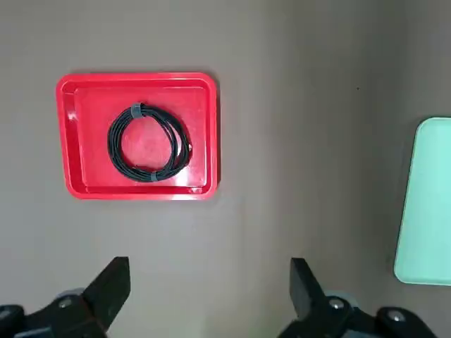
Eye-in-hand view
Q1. Wider than 20 cm? I mean the red tray. Return a boolean.
A1. true

Q2. What's the camera depth reading for the red tray?
A2. The z-distance from the camera to the red tray is 59.2 cm.

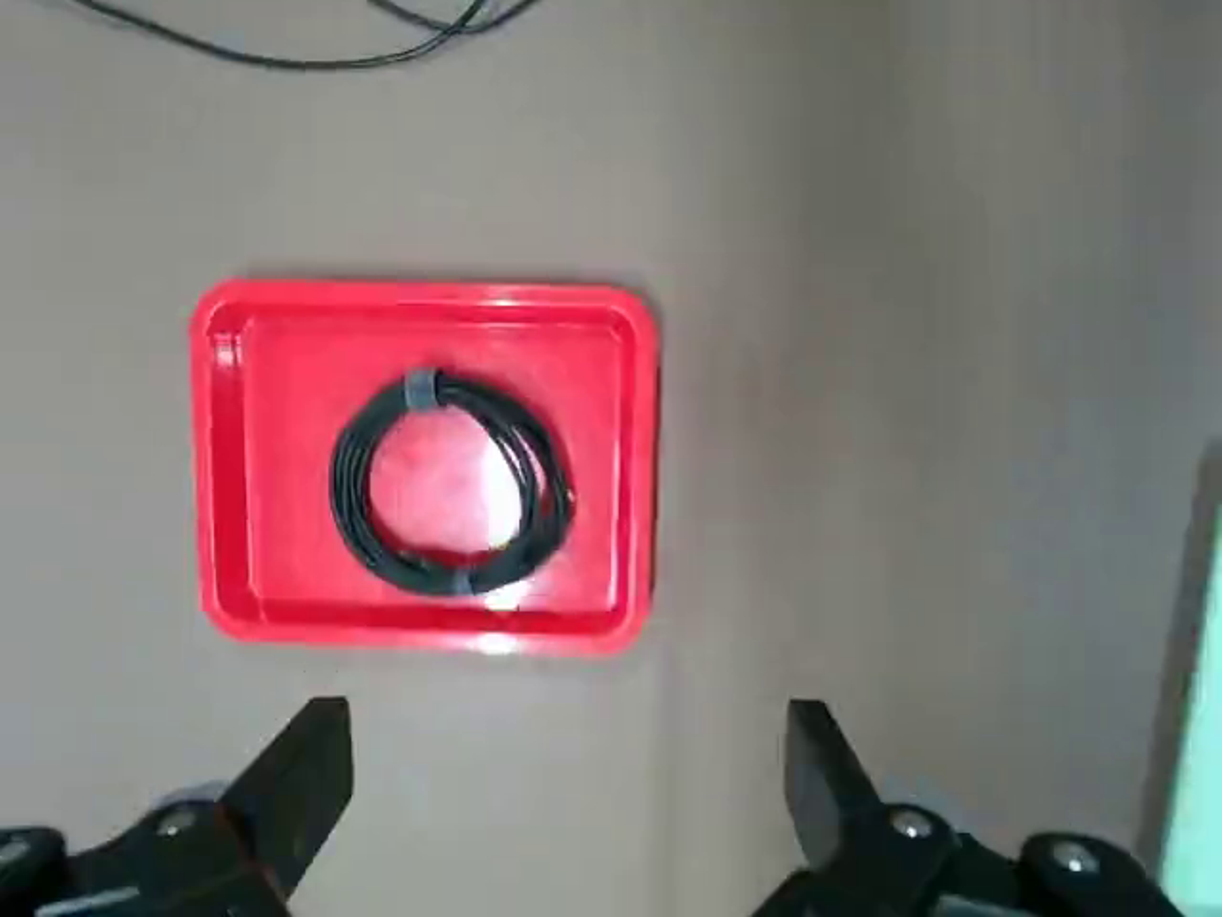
Q3. What's the camera depth reading for the red tray?
A3. The z-distance from the camera to the red tray is 55.8 cm.

